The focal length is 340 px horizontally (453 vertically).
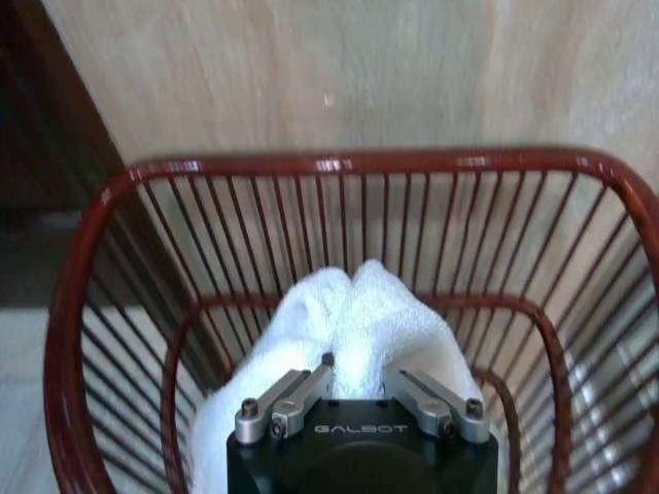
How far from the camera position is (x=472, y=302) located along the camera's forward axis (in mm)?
386

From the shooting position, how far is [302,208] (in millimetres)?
344

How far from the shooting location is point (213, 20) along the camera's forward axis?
0.769ft

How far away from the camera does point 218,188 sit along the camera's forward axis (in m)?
0.331

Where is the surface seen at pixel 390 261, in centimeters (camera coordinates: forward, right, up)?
(38.2, 6.6, -0.8)

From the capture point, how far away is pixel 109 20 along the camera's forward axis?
239 mm

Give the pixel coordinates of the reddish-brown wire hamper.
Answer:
[340, 164]

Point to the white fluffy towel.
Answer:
(356, 314)

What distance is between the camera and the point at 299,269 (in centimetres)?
39.2

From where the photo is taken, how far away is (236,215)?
351mm

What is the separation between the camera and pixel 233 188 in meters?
0.325
